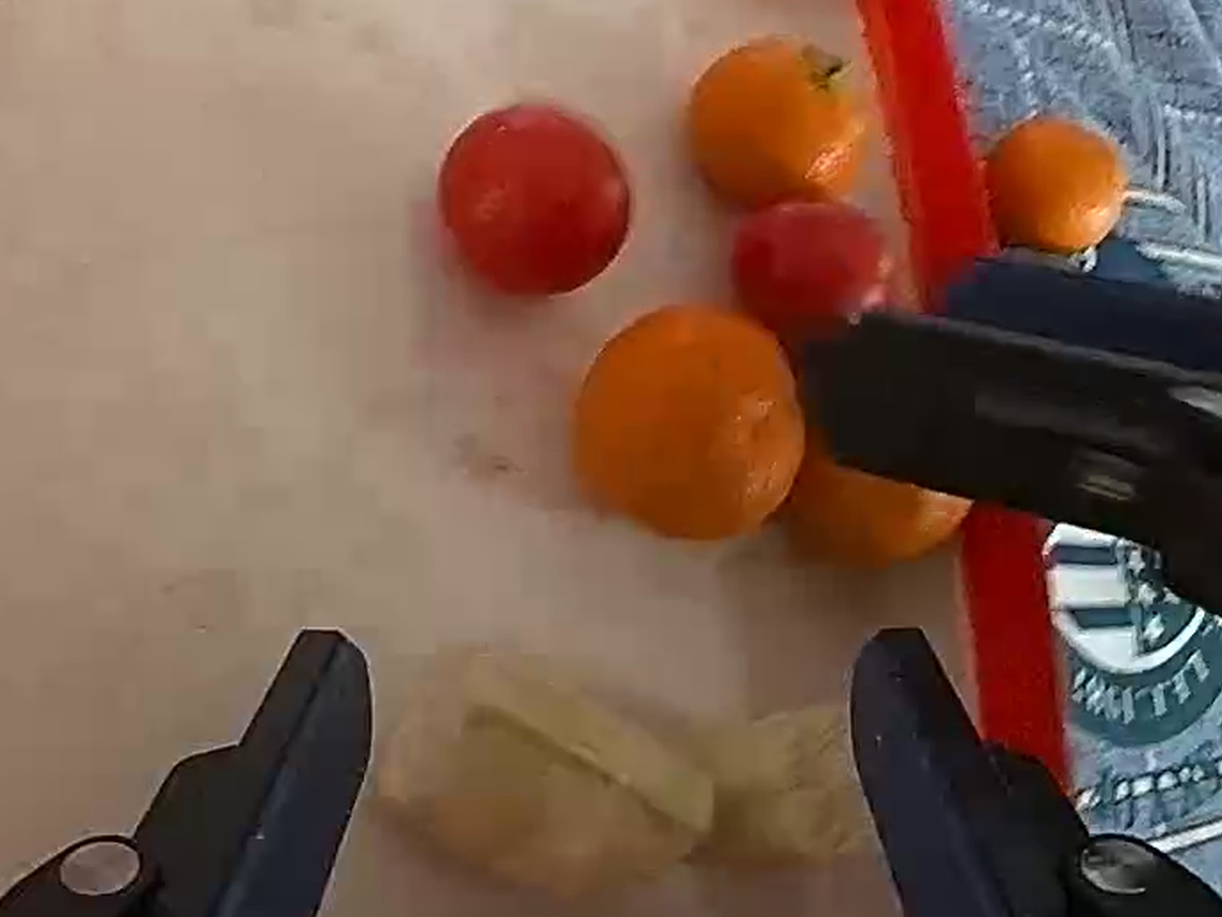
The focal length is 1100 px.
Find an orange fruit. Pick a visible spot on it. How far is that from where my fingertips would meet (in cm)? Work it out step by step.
Where the fingertips would meet: at (605, 656), depth: about 13.1 cm
Orange fruit: at (686, 411), depth: about 16.1 cm
Forward = object depth - fingertip depth = 16.1 - 13.1 = 3.0 cm
Right of the fingertips: about 1.2 cm
Down from the fingertips: about -2.9 cm
Distance = sqrt(forward^2 + right^2 + down^2) = sqrt(3.0^2 + 1.2^2 + (-2.9)^2) = 4.3 cm
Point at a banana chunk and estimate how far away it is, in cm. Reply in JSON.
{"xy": [508, 763], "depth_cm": 12.5}
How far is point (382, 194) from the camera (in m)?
0.18
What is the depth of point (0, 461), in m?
0.14
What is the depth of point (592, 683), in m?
0.16
